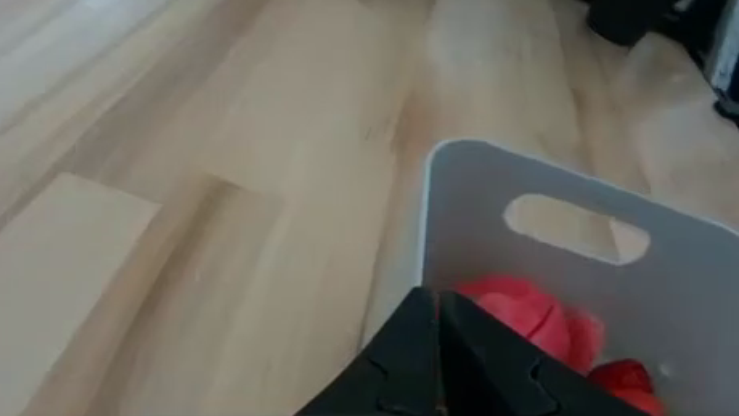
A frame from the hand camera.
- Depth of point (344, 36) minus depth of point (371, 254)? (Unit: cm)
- 13.5cm
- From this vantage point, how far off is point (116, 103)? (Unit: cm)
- 25.5cm
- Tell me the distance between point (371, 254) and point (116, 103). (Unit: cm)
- 14.3cm
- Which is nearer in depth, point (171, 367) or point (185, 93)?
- Point (171, 367)
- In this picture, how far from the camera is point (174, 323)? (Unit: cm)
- 18.6cm
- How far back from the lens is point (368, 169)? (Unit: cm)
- 27.9cm
